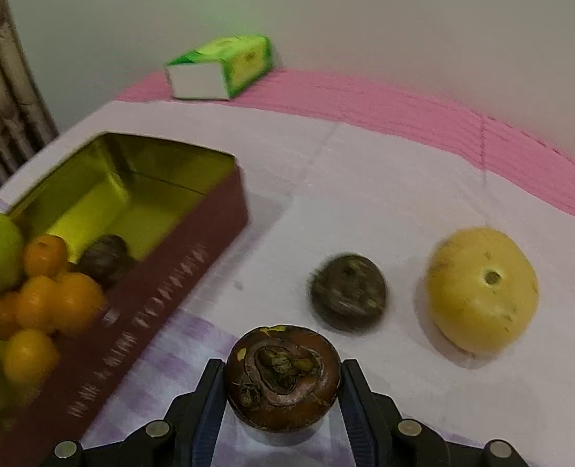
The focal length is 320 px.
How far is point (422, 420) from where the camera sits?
0.127 m

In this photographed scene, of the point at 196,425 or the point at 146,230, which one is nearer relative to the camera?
the point at 196,425

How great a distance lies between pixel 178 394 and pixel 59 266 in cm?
13.1

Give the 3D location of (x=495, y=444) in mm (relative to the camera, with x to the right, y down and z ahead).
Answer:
(55, 51, 56)

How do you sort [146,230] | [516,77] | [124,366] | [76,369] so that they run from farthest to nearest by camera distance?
[516,77], [146,230], [124,366], [76,369]

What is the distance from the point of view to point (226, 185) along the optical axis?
185mm

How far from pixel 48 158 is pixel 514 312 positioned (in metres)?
0.521

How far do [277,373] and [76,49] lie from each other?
0.896 m

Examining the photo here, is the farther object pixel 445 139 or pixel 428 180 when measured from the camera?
pixel 445 139

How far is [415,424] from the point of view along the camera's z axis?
68 mm

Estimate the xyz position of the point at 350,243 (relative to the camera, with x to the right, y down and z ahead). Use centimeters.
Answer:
(4.1, 0.6, 20.7)

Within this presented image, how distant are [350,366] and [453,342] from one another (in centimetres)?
7.8

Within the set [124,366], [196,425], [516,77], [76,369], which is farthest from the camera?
[516,77]

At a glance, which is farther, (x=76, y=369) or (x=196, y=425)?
(x=76, y=369)

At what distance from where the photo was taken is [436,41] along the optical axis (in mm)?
322

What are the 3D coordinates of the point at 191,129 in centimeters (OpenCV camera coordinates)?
(-10.5, -11.9, 33.5)

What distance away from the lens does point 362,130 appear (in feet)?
1.017

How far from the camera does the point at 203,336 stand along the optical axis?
165 mm

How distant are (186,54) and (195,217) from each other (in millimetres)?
335

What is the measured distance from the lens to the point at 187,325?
6.71 inches

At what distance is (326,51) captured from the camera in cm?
40.7

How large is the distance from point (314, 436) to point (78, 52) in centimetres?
91.5

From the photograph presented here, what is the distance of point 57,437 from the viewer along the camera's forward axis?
10.4 centimetres
